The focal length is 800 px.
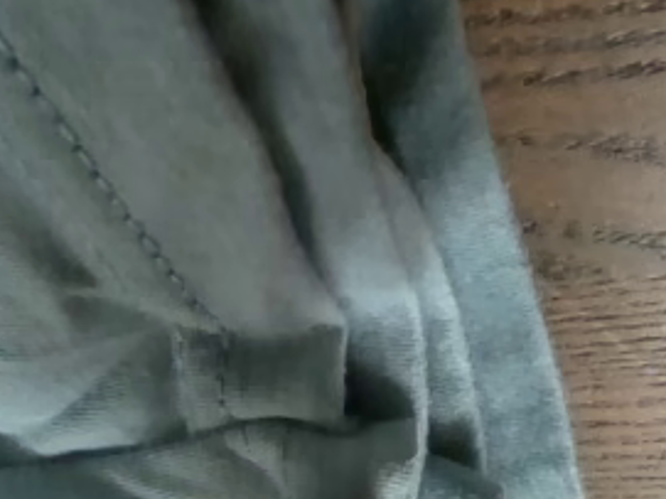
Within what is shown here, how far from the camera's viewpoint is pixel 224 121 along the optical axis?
3.11 inches

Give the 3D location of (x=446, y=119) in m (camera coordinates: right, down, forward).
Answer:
(0.011, -0.013, 0.079)

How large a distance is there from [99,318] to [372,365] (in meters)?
0.034

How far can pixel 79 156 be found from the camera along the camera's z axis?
3.33 inches

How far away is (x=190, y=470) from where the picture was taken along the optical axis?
0.352 ft

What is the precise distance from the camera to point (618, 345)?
0.092m

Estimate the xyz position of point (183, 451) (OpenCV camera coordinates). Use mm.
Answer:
(-20, 27, 107)

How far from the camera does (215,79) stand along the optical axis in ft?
0.254

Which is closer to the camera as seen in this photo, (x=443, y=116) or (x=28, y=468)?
(x=443, y=116)

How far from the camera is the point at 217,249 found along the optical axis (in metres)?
0.088

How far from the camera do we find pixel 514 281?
8.8 centimetres

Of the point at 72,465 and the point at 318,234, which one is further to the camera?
the point at 72,465

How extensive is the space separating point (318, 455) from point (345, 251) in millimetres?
29

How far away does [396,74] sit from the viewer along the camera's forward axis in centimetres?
7.7

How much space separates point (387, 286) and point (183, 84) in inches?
1.19

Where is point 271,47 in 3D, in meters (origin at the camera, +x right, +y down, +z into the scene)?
(-0.006, -0.019, 0.075)

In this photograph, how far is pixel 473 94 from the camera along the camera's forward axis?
0.077 m

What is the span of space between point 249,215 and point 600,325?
1.63 inches

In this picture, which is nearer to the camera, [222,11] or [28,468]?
[222,11]
